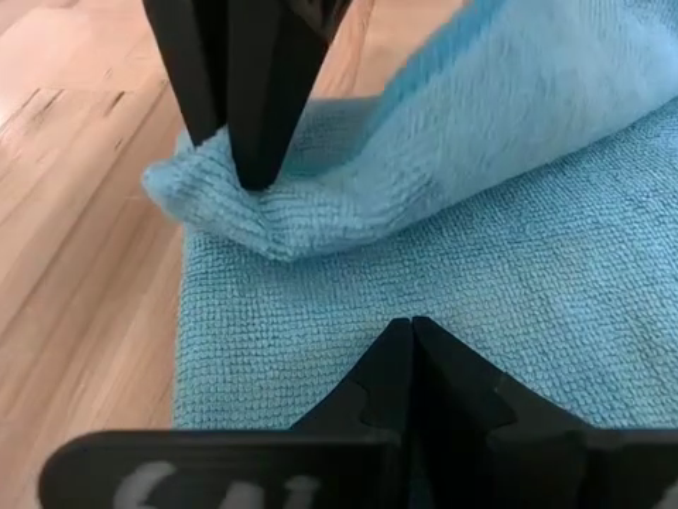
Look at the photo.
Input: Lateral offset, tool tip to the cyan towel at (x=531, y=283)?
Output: 3.1cm to the right or so.
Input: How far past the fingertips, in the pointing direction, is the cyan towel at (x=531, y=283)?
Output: Roughly 0.8cm ahead of the tips.
